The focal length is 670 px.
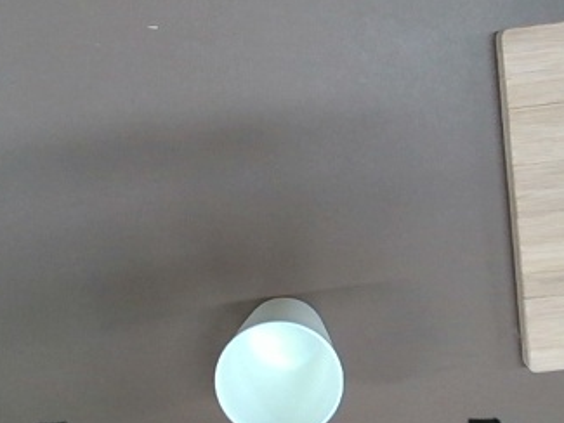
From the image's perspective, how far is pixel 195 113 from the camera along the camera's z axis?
46.1 centimetres

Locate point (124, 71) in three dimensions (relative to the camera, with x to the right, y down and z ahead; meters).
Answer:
(-0.107, -0.095, 0.459)

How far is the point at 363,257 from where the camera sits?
1.553 ft

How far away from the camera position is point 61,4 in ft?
1.49

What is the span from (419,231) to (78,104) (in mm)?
251

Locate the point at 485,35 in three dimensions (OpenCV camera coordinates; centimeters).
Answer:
(13.7, -11.9, 44.2)

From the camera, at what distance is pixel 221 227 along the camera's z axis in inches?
18.69

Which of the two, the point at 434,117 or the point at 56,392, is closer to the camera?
the point at 434,117

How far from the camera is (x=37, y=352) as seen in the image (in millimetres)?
496

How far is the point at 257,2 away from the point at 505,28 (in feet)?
0.55

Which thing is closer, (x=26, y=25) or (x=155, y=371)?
(x=26, y=25)

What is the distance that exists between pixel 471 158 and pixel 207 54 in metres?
0.19

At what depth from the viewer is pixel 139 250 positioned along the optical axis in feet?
1.57

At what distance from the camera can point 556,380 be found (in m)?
0.48

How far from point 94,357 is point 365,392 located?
197 millimetres

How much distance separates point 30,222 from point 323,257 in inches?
8.18

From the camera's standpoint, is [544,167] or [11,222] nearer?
[544,167]

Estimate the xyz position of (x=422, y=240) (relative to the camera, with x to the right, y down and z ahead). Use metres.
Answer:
(0.099, 0.020, 0.469)

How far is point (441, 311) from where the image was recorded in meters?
0.48

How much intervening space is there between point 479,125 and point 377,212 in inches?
3.62

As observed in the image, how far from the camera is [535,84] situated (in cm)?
43.3
